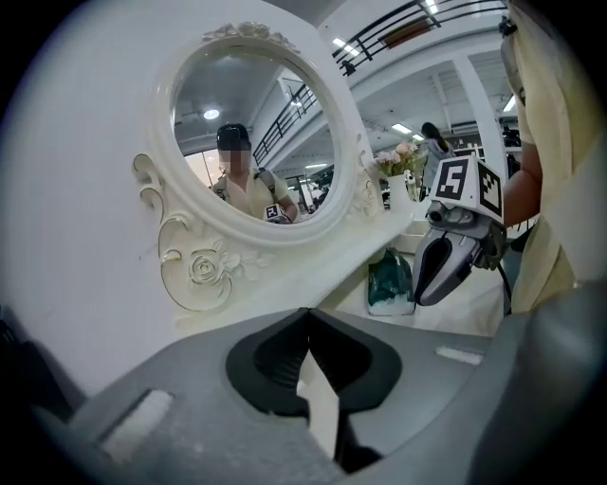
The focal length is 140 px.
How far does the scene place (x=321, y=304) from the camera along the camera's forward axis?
326mm

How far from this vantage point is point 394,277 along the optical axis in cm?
26.0

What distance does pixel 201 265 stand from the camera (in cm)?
20.8

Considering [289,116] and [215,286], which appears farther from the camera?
[289,116]

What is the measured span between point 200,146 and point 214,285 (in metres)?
4.719

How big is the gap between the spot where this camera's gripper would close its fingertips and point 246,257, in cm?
20.4

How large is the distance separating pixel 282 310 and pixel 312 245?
0.178 m

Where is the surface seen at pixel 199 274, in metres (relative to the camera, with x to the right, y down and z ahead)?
(-0.178, 0.061, 0.205)

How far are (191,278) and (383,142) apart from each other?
177.08 inches

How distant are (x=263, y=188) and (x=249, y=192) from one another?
0.076 m

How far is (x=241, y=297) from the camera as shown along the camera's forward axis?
26.2 cm

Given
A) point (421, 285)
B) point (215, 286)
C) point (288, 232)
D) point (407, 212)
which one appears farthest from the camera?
point (407, 212)

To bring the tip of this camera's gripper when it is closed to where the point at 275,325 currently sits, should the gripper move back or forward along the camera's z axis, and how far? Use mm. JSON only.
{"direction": "back", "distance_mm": 33}

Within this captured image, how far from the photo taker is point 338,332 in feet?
0.243

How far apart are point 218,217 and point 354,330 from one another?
0.250m

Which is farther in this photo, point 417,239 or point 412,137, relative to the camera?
point 412,137

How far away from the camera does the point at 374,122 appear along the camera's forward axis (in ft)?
8.595

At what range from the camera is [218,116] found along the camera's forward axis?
2.673 metres

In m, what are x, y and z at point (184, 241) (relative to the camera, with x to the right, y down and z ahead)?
(-0.207, 0.005, 0.202)

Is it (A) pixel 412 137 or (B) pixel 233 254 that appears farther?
(A) pixel 412 137

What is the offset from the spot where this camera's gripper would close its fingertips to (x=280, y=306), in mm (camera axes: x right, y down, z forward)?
(-51, 62, 117)

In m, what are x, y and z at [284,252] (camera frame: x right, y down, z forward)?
(-0.048, 0.031, 0.312)

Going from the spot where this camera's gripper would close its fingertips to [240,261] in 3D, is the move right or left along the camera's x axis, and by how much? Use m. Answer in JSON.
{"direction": "left", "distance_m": 0.135}

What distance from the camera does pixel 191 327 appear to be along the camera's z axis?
0.665 feet

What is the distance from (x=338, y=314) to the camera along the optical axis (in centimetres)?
9.4

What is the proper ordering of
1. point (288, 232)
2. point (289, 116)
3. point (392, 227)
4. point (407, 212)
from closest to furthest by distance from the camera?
1. point (288, 232)
2. point (392, 227)
3. point (407, 212)
4. point (289, 116)

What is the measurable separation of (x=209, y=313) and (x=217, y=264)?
0.099 metres
